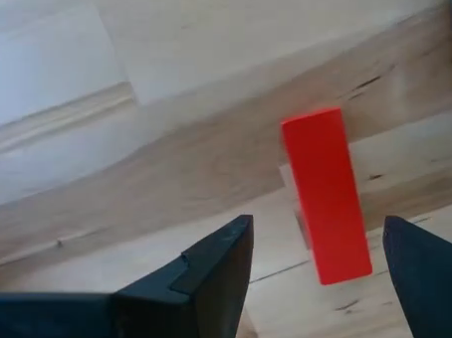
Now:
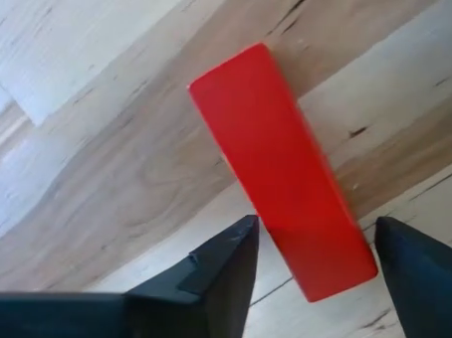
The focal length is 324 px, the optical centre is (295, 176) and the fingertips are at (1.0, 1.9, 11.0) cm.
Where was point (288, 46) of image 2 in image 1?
[350, 108]
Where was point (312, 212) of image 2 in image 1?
[339, 223]
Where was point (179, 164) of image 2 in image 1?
[246, 165]
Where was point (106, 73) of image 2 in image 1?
[211, 85]
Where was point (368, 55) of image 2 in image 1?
[398, 130]
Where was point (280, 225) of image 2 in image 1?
[315, 227]
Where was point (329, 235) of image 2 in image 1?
[346, 241]
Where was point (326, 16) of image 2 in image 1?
[380, 98]
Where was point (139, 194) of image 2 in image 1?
[207, 177]
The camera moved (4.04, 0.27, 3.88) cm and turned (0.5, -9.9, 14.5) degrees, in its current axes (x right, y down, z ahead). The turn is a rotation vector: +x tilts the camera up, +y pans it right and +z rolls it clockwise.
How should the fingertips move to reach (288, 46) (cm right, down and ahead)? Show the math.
Match in image 1: (350, 108)
Lens distortion: small
Corrected for the turn = (350, 108) rotated by (-0.5, 9.9, -14.5) degrees = (390, 89)
Parallax in x = 390 - 288 = 102 px
Pixels from centre = 390 - 295 = 95 px
Depth = (focal length * move right - pixels from centre * move ahead) / parallax = (324 * 4.04 - 95 * 3.88) / 102 = (1308.96 - 368.6) / 102 = 940.36 / 102 = 9.2 cm
Right of the camera = (x - centre x) * depth / focal length = (288 - 295) * 9.2 / 324 = -0.2 cm
Down from the camera = (y - centre y) * depth / focal length = (46 - 176) * 9.2 / 324 = -3.7 cm
From the fingertips = (right, down, depth) - fingertips = (-0.2, -3.7, 9.2) - (1.0, 1.9, 11.0) = (-1.2, -5.6, -1.8) cm
Between the fingers? no
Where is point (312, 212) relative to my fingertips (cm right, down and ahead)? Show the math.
Match in image 1: (339, 223)
Lens distortion: small
Corrected for the turn = (339, 223) rotated by (-0.5, 9.9, -14.5) degrees = (409, 208)
Parallax in x = 409 - 312 = 97 px
Pixels from centre = 409 - 295 = 114 px
Depth = (focal length * move right - pixels from centre * move ahead) / parallax = (324 * 4.04 - 114 * 3.88) / 97 = (1308.96 - 442.32) / 97 = 866.64 / 97 = 8.9 cm
Right of the camera = (x - centre x) * depth / focal length = (312 - 295) * 8.9 / 324 = 0.5 cm
Down from the camera = (y - centre y) * depth / focal length = (212 - 176) * 8.9 / 324 = 1.0 cm
From the fingertips = (right, down, depth) - fingertips = (0.5, 1.0, 8.9) - (1.0, 1.9, 11.0) = (-0.5, -0.9, -2.1) cm
Between the fingers? maybe
